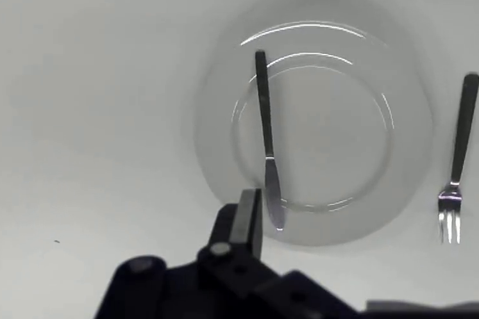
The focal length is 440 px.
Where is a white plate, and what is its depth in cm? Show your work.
Pixel: (352, 118)
Edge pixels: (196, 117), (431, 117)
Size in the image = 431 - 196 = 235 px
Actual size: about 24.5 cm
Depth = focal length * actual size / size in the image = 440 * 24.5 / 235 = 45.9 cm
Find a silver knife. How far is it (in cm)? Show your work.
Pixel: (272, 176)
Edge pixels: (256, 51), (278, 228)
Size in the image = sqrt((278 - 256)^2 + (228 - 51)^2) = 178 px
Actual size: about 20.2 cm
Depth = focal length * actual size / size in the image = 440 * 20.2 / 178 = 49.9 cm
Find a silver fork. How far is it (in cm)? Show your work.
Pixel: (449, 200)
Edge pixels: (447, 235), (466, 75)
Size in the image = sqrt((466 - 447)^2 + (235 - 75)^2) = 161 px
Actual size: about 18.3 cm
Depth = focal length * actual size / size in the image = 440 * 18.3 / 161 = 50.0 cm
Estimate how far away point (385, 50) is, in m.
0.429
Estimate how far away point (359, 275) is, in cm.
53.9
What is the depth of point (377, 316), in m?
0.085
